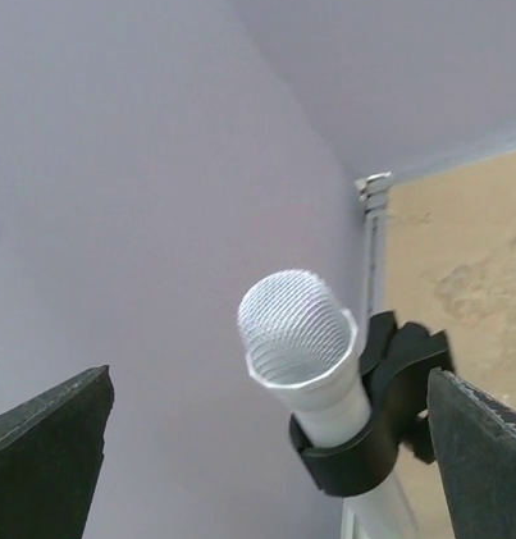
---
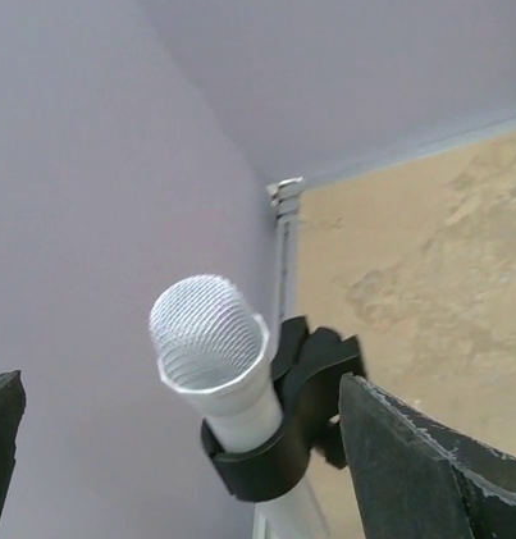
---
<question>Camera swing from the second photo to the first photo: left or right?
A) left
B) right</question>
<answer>A)</answer>
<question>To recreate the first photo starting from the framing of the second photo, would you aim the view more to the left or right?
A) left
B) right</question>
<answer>A)</answer>
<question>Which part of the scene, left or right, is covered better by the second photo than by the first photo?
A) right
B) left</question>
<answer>A)</answer>
